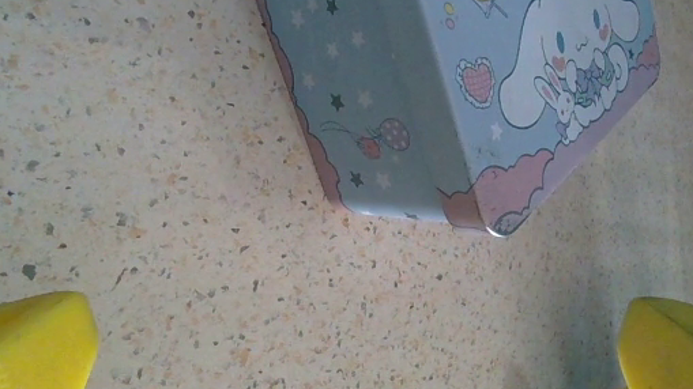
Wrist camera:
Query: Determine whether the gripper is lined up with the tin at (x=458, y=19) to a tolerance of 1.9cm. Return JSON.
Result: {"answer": false}
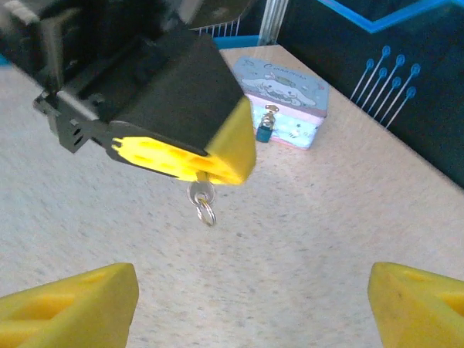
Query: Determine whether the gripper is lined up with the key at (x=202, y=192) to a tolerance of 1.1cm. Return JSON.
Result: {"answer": false}
